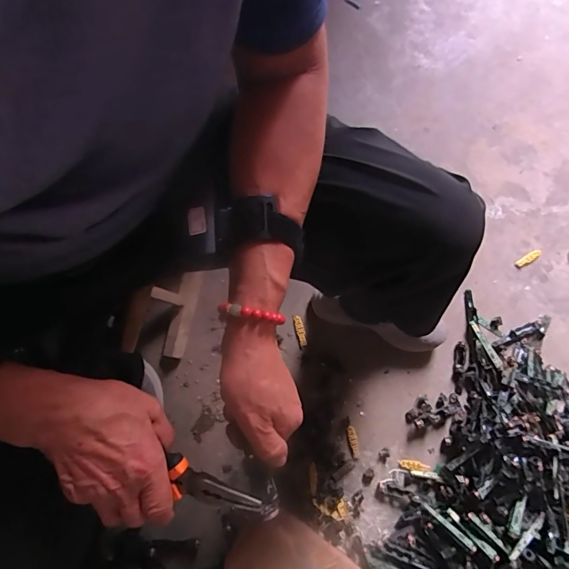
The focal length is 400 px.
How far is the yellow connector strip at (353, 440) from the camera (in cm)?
77.3
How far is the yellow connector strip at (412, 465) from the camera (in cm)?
77.2
